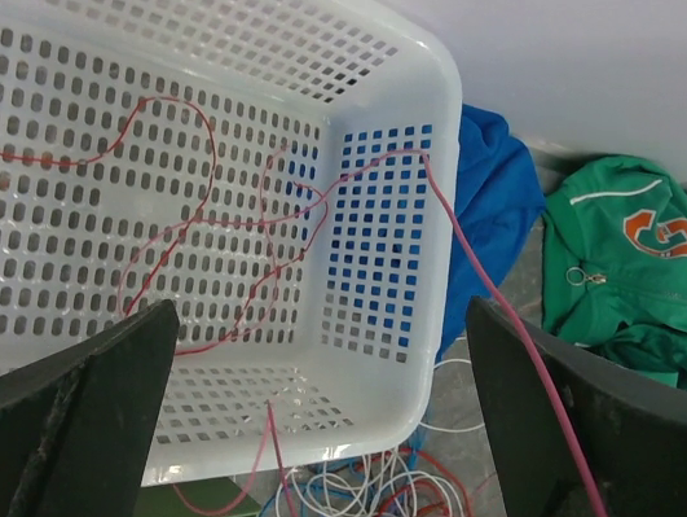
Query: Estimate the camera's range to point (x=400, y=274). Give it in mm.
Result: 348 mm
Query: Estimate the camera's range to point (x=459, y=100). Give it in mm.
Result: 339 mm
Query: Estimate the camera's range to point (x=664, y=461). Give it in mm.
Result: 64 mm
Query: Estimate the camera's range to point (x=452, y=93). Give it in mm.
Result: 337 mm
